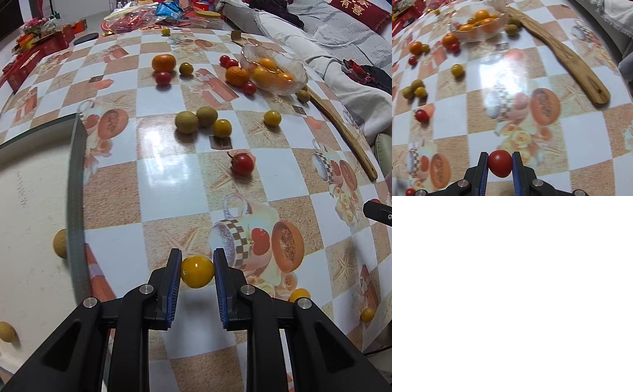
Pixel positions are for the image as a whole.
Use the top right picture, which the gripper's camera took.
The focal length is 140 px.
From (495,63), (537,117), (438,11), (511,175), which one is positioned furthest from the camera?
(438,11)

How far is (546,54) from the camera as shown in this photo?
0.735ft

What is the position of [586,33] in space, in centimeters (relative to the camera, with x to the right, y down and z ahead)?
(14.4, -13.0, 22.5)

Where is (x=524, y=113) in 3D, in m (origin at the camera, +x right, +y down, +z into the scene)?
(0.015, 0.020, 0.185)

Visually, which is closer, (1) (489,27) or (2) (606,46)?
(1) (489,27)

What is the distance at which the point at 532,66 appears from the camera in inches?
8.52

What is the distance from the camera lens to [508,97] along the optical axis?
0.198 meters

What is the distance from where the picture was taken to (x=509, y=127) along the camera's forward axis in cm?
17.9

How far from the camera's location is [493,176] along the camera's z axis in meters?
0.153

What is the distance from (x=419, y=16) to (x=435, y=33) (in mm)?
2505

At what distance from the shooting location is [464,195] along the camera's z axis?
0.058 metres

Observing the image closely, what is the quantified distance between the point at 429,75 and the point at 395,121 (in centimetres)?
12.5

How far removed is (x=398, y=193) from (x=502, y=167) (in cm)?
24.6

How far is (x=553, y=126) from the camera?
0.560 ft

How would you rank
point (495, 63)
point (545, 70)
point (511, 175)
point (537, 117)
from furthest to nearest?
1. point (495, 63)
2. point (545, 70)
3. point (537, 117)
4. point (511, 175)

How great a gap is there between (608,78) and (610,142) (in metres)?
0.097

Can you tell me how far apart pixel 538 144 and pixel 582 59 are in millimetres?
145

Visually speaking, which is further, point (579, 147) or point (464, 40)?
point (464, 40)

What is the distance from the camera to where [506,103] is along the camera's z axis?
195 mm

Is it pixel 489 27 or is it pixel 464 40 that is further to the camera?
pixel 464 40

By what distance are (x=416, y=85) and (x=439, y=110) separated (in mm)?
80

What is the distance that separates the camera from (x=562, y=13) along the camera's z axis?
0.861 ft

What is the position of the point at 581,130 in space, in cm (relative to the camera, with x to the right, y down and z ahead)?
(9.0, 3.8, 16.1)
